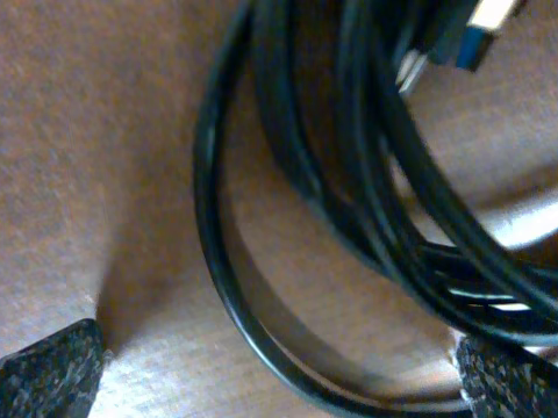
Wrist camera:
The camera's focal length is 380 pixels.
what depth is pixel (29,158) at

3.6 inches from the camera.

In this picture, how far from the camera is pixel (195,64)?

Somewhere near 3.5 inches.

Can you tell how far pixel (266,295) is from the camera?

The camera is 3.8 inches from pixel (266,295).

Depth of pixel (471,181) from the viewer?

3.6 inches or so.

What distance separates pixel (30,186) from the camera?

The camera is 3.7 inches from pixel (30,186).

